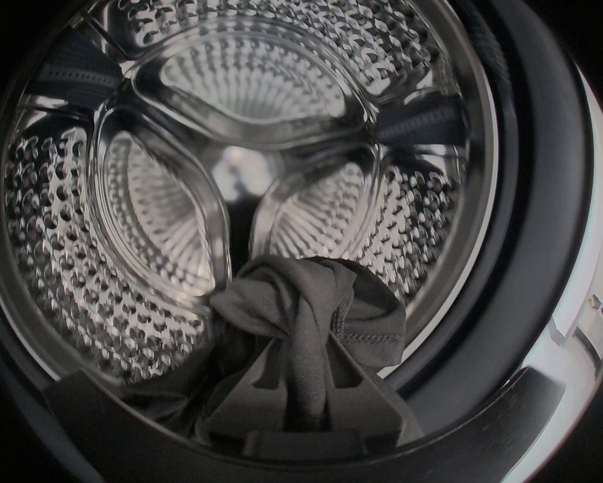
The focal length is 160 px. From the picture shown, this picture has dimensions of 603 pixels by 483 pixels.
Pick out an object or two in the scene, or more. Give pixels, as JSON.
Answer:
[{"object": "dark grey fabric garment", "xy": [294, 295]}, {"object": "perforated steel washing machine drum", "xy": [157, 208]}]

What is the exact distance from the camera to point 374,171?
10.11 inches

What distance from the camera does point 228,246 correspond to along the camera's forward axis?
9.30 inches

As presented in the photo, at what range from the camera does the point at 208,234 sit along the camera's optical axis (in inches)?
8.89

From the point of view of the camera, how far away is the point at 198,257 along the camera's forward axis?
0.238 m

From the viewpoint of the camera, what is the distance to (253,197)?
0.214 m

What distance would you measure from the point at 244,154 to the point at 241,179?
0.106 ft

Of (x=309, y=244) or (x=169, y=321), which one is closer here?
(x=169, y=321)

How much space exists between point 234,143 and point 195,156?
0.174 ft

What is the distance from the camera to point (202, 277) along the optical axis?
0.250 metres

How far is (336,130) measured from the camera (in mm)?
208

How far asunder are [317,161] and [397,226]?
15.6 centimetres

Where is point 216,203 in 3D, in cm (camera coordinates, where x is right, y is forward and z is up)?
(-11.5, 20.3, 5.1)

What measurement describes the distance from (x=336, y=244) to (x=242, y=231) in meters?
0.172

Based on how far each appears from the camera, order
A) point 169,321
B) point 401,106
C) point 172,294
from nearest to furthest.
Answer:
point 401,106
point 169,321
point 172,294

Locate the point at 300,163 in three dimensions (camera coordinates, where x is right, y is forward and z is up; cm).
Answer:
(-0.1, 21.7, 10.8)

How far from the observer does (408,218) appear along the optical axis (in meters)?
0.214

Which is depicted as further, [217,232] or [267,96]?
[217,232]
